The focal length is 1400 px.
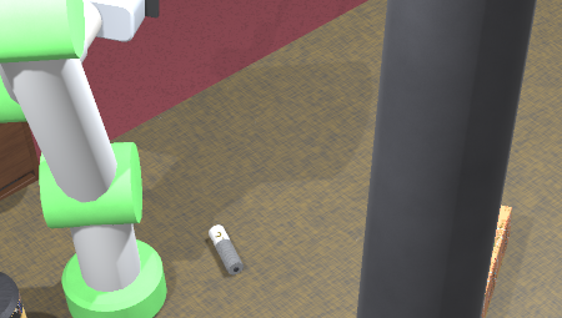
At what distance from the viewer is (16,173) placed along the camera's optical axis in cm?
207.5

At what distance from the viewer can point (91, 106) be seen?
98.2 centimetres

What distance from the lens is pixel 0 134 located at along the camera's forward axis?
2.015m

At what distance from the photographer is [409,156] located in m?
0.686

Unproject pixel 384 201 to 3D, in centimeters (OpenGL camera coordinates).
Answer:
(5.3, -2.2, -71.5)

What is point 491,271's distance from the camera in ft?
3.727

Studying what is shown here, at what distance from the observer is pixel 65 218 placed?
1084mm

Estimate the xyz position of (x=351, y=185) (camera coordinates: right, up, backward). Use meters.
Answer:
(0.064, -0.024, -1.275)

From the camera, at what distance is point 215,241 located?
1.219 metres

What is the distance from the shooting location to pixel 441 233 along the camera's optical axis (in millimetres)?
708

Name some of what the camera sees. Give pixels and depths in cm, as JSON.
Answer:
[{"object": "battery", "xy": [226, 250], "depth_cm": 120.7}]
